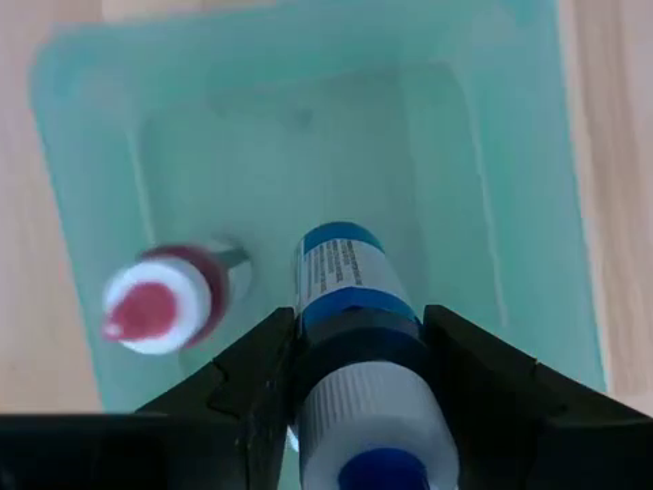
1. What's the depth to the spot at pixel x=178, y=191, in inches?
8.3 inches.
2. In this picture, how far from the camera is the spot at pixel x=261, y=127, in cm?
21.3 centimeters.
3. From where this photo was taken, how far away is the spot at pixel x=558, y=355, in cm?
22.6 centimeters.
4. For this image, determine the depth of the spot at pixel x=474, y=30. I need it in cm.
21.9 centimeters.
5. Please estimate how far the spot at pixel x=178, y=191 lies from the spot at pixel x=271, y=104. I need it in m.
0.061 meters.
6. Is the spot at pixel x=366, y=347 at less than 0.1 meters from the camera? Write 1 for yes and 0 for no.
1
